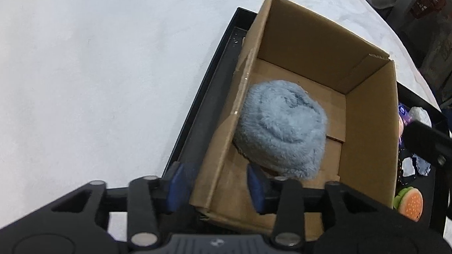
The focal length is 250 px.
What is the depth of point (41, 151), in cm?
21.5
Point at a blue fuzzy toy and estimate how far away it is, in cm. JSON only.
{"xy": [280, 130], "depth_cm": 17.6}
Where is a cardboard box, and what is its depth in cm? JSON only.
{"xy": [289, 43], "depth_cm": 24.7}
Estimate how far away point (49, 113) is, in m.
0.23
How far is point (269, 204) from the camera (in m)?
0.10
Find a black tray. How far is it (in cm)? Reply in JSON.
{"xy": [200, 125], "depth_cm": 24.8}
